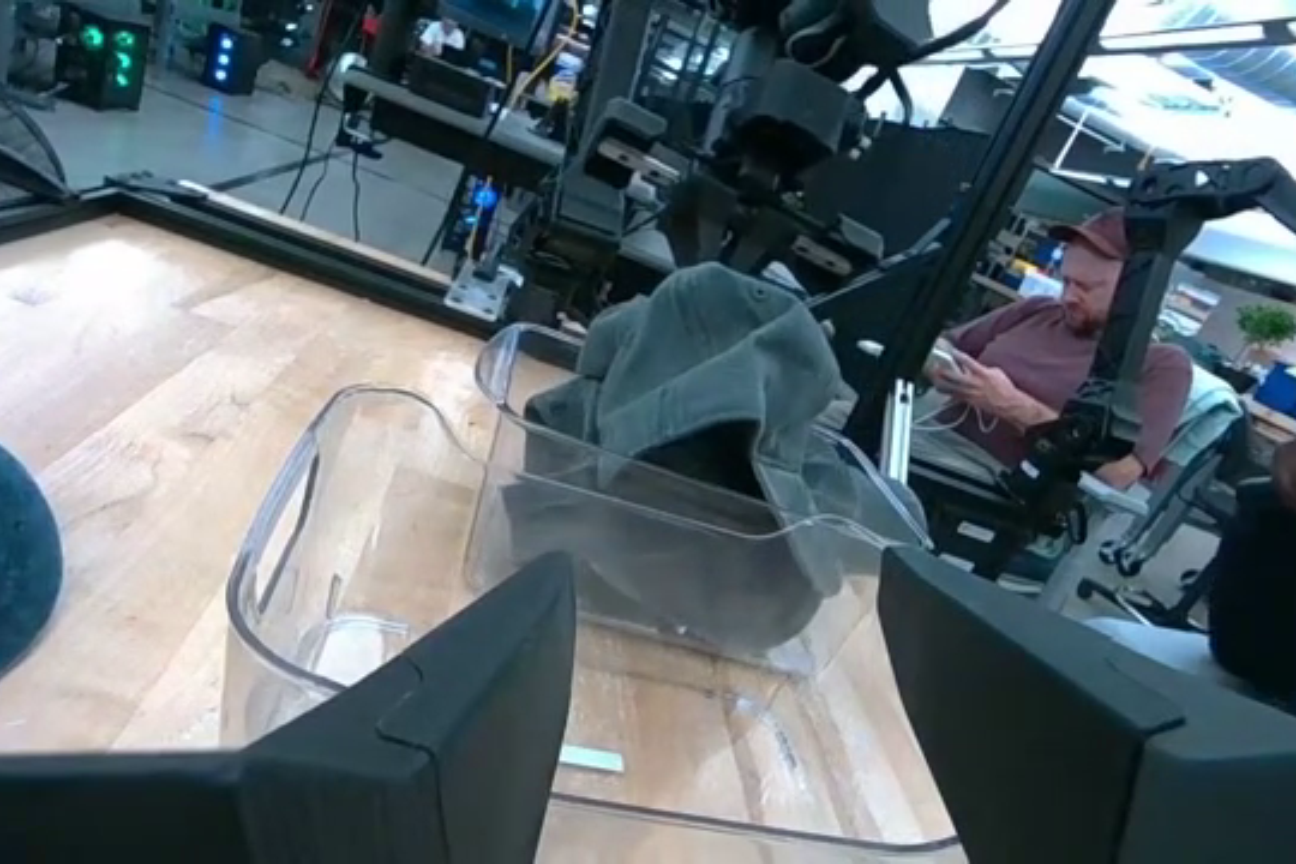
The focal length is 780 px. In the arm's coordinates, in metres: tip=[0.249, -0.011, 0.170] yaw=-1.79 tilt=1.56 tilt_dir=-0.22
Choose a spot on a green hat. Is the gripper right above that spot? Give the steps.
Green hat: pixel (702, 361)
Going straight down, the gripper lands: below the image
Offset right in the image ≈ 0.025 m
Offset up in the image ≈ 0.252 m
Image right, in the arm's axes = (cos(yaw), sin(yaw)) = (cos(-1.79), sin(-1.79)) = (-0.217, -0.976)
Image up, in the arm's axes = (-sin(yaw), cos(yaw)) = (0.976, -0.217)
Move = offset right · image right + offset up · image up = 0.025 · (-0.217, -0.976) + 0.252 · (0.976, -0.217) = (0.241, -0.079) m
New position = tip + move = (0.249, -0.011) + (0.241, -0.079) = (0.490, -0.090) m
Length of the move = √(0.241² + (-0.079)²) = 0.254 m
Lined up (within 0.02 m)? 0.254 ≥ 0.02, so no
